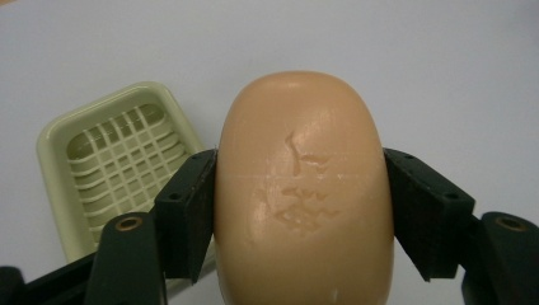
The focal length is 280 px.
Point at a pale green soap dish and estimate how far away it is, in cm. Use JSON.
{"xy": [115, 159], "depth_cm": 17.6}
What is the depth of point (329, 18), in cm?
25.7
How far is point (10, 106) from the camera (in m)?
0.213
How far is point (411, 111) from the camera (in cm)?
21.2
